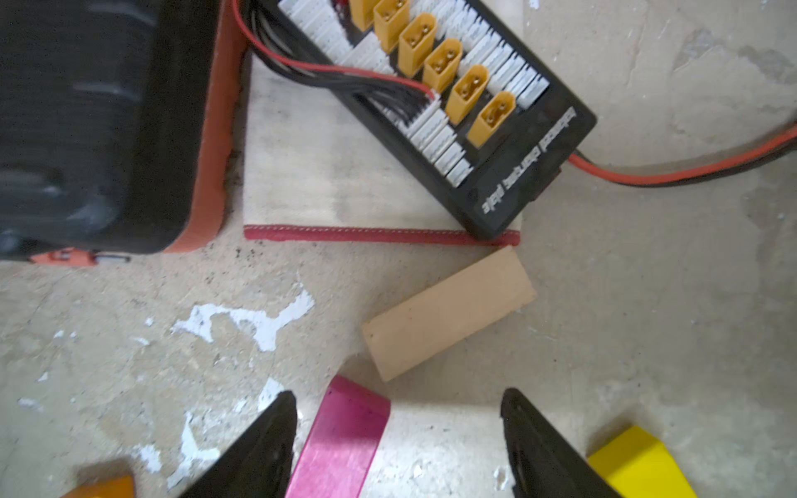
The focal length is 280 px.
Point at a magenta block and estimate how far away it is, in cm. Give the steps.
Pixel: (345, 435)
Edges: (308, 434), (373, 460)
Size in the image = sqrt((373 - 308)^2 + (460 - 434)^2) = 70 px
Physical size: about 2.9 cm
Distance = focal length * physical size / size in the image = 280 * 2.9 / 70 = 11.6 cm
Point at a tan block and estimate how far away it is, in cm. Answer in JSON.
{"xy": [448, 312], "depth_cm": 11.9}
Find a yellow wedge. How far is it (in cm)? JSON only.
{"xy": [638, 461], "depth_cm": 11.4}
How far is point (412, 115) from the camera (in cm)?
11.3
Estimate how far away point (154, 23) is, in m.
0.096
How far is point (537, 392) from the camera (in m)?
0.131
